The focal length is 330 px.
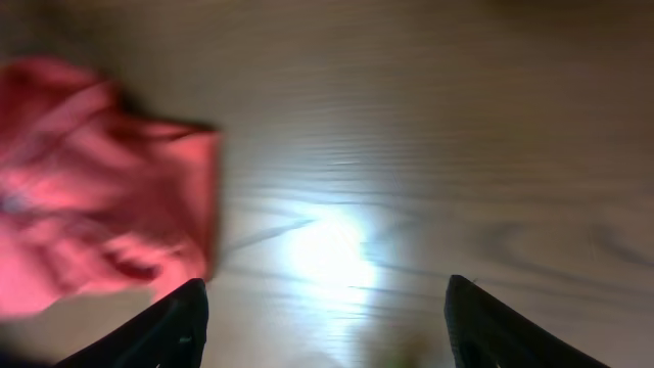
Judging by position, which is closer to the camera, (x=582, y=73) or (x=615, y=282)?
(x=582, y=73)

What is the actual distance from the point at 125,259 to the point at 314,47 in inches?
8.67

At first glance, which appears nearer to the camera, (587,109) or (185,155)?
(587,109)

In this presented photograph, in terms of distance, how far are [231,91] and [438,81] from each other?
15.7cm

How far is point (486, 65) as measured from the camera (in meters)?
0.22

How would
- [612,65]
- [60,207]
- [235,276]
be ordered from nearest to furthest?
[612,65], [60,207], [235,276]

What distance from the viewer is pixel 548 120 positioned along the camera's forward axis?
0.23 m

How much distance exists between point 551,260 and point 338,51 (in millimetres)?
226

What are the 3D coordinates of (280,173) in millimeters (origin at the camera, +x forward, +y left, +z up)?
(275, 36, 8)

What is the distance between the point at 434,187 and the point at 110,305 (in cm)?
35.9

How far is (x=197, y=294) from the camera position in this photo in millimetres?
88

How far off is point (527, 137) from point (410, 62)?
98 millimetres

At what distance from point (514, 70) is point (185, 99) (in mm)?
247

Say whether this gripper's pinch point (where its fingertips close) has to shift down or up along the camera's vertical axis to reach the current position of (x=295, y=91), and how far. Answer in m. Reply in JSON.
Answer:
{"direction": "up", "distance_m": 0.104}

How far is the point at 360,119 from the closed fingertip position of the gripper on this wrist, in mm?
178

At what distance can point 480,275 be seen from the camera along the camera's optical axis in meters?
0.27

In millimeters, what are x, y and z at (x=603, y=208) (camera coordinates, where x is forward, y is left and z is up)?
(236, -201, -18)

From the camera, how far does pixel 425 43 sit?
0.23m

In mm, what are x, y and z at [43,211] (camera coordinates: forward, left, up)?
(237, 203, -21)

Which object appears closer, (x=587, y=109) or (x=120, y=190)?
(x=587, y=109)

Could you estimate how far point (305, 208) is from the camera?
28.0 centimetres

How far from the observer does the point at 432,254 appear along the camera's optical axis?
27.1 centimetres

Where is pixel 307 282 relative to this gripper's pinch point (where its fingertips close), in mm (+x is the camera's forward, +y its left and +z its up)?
(208, 15, -56)

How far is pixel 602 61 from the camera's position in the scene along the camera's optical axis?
21.1 centimetres

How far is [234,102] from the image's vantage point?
265 millimetres

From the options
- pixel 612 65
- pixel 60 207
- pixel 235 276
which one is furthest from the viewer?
pixel 235 276

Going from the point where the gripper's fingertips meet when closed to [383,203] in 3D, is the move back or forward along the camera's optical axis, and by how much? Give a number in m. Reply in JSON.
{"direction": "forward", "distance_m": 0.171}
